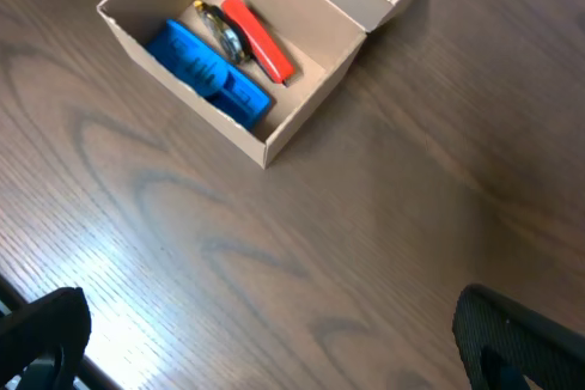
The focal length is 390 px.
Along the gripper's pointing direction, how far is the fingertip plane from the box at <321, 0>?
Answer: 29.9 centimeters.
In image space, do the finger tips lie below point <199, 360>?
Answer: No.
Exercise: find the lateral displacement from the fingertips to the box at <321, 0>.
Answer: Right: 4.4 centimeters.
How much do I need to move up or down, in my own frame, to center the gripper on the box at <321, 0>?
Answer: Up: 6.8 centimeters.
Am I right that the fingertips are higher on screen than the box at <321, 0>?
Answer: No.
